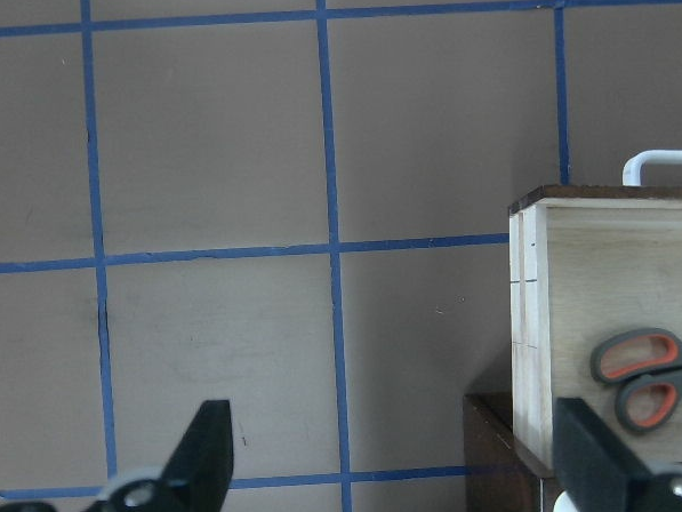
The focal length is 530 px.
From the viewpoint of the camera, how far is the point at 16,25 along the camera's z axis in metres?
0.548

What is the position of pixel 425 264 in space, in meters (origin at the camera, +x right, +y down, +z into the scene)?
(0.087, 0.009, 0.541)

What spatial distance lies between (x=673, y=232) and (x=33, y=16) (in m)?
0.639

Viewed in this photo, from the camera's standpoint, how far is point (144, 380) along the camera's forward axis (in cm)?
53.9

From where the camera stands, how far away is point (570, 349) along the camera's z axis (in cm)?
41.5

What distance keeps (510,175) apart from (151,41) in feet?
1.302

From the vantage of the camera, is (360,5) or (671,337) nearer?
(671,337)

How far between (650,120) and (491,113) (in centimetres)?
16.6

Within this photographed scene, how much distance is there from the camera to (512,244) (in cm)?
44.2

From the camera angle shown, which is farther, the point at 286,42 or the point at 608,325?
the point at 286,42

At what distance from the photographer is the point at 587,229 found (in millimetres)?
416

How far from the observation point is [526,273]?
0.411 meters

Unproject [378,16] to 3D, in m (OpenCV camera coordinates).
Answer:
(0.039, -0.249, 0.549)

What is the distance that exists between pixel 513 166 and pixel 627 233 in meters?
0.155

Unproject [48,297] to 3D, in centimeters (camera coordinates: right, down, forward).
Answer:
(-29.8, 4.3, 54.3)

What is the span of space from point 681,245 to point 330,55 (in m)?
0.370

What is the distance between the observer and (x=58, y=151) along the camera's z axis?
0.551 metres

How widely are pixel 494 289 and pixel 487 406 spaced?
0.117 metres

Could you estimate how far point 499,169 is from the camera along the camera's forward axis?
0.543 metres

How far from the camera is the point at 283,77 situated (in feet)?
1.801
